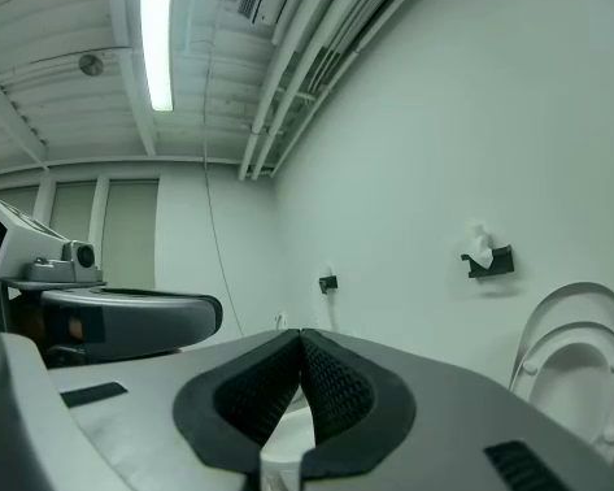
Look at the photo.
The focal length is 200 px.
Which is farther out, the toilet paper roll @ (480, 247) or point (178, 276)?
point (178, 276)
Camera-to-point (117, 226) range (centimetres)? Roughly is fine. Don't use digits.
one hundred seventy-seven centimetres
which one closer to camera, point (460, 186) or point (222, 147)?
point (460, 186)
